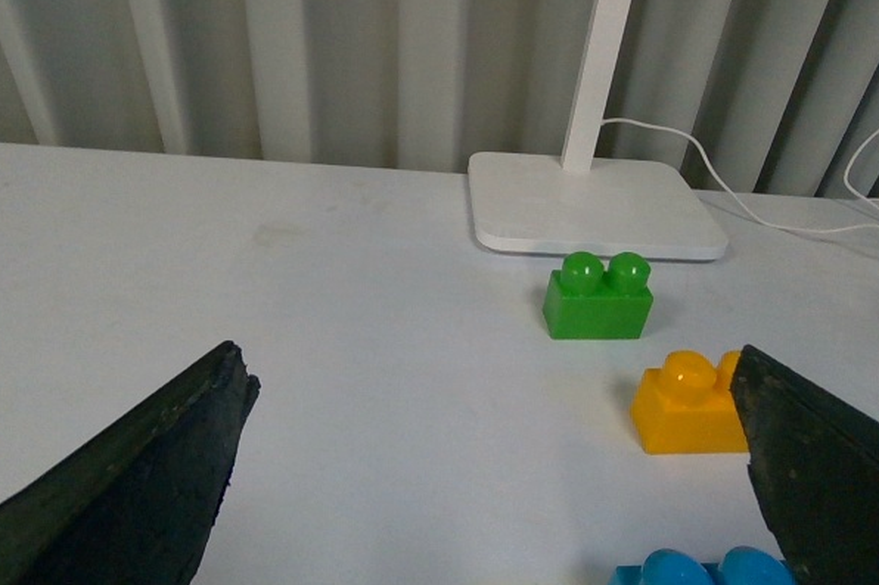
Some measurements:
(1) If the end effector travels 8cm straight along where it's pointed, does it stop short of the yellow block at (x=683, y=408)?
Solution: Yes
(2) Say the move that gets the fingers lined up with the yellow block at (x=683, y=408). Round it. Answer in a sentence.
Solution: Along its own axes, the gripper should go toward the yellow block at (x=683, y=408) by 12cm right and 16cm down.
